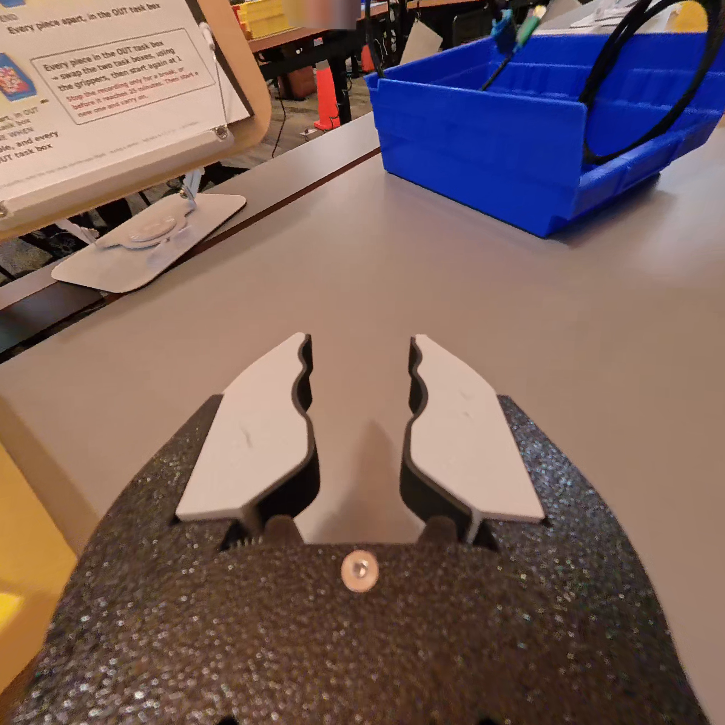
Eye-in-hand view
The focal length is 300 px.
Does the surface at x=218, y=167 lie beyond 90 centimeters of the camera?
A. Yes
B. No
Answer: A. Yes
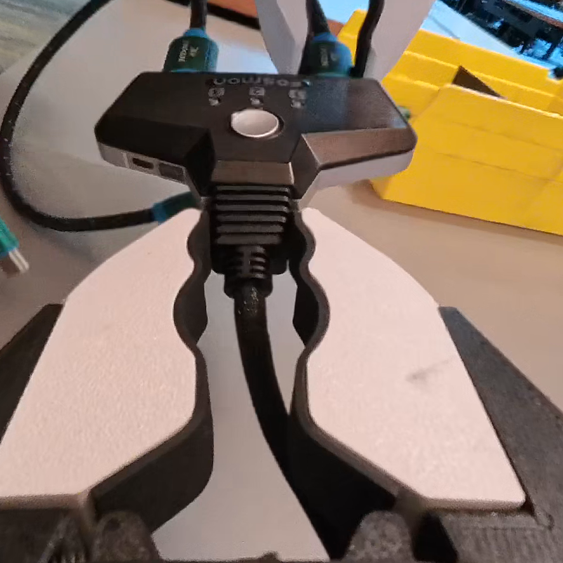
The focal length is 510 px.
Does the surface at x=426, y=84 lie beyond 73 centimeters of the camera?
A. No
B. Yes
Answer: A. No
